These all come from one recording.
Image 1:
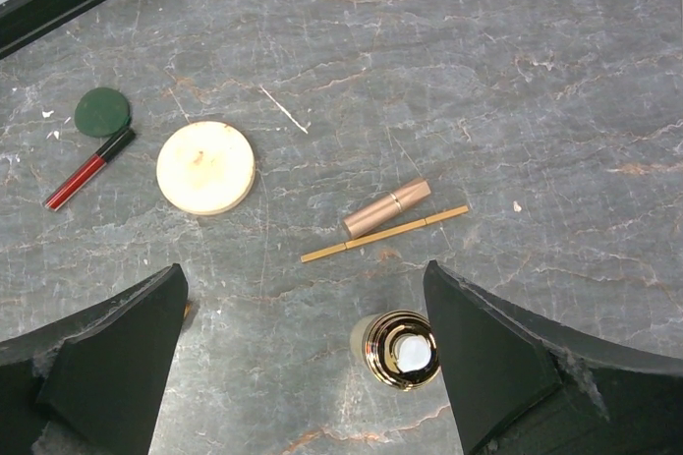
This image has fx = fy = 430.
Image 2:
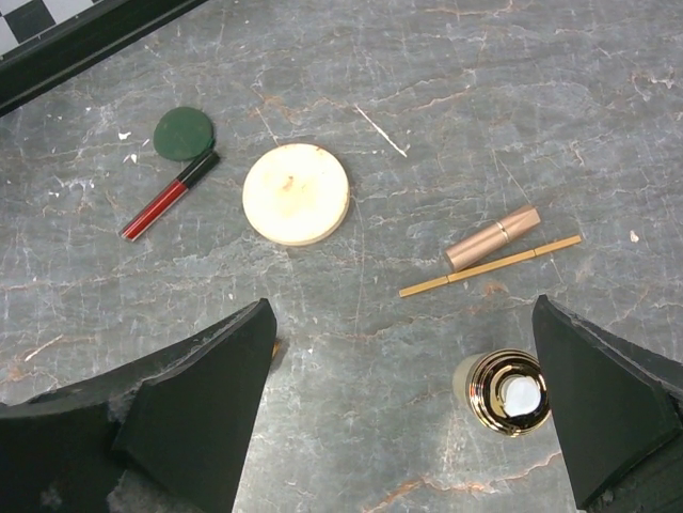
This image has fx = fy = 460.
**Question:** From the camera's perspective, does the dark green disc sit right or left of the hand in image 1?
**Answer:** Left

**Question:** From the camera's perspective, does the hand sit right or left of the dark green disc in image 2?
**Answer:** Right

